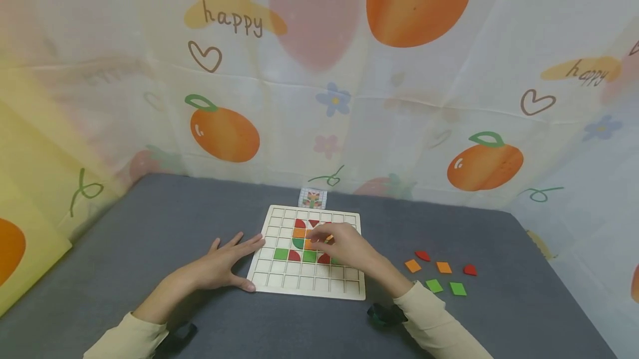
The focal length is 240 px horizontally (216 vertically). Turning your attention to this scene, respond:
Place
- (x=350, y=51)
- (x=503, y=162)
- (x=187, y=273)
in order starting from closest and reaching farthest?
(x=187, y=273) < (x=350, y=51) < (x=503, y=162)

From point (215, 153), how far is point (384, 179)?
42.9 centimetres

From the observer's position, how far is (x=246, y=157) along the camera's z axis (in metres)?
0.591

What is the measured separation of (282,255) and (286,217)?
10.8cm

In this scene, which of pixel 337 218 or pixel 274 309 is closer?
pixel 274 309

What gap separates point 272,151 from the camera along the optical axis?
575mm

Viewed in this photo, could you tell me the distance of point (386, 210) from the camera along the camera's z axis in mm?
642

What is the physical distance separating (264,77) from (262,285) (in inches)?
16.68

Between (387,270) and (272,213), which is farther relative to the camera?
(272,213)

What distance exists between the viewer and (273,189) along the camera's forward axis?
0.651 m

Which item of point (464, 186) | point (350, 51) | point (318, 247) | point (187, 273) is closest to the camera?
point (187, 273)

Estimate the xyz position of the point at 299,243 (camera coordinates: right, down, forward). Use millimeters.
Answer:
(-57, 153, 520)

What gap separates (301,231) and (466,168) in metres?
0.426

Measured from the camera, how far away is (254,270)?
46.4 cm

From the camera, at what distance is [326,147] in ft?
1.800

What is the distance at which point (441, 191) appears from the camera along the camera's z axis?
63.6cm

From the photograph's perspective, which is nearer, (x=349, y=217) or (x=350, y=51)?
(x=350, y=51)

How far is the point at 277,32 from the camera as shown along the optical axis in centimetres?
38.2

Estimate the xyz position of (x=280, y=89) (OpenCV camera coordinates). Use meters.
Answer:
(-0.084, -0.189, 0.454)

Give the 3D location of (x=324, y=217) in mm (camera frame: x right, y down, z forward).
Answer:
(-3, 103, 587)

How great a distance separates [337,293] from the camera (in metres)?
0.449

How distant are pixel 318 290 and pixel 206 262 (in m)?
0.206

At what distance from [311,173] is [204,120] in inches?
10.76
